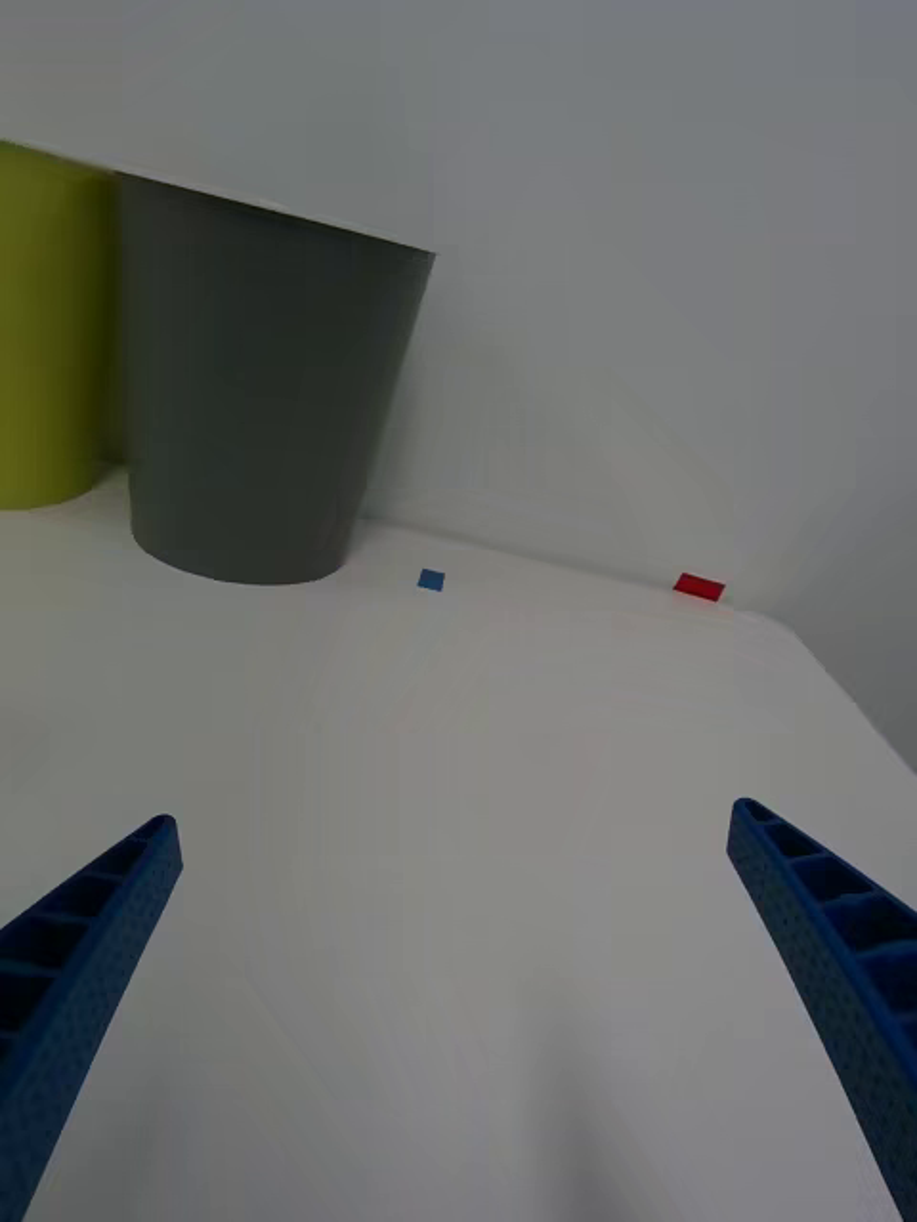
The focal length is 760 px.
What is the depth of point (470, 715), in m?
0.425
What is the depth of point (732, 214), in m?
0.562
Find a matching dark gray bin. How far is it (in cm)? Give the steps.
Location: (258, 388)
Edges: (187, 569), (278, 214)
Size in the image = sqrt((278 - 187)^2 + (569 - 214)^2) = 366 px
Physical size ≈ 22.6 cm
Distance = focal length * physical size / size in the image = 760 * 22.6 / 366 = 46.9 cm
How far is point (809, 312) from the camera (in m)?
0.592
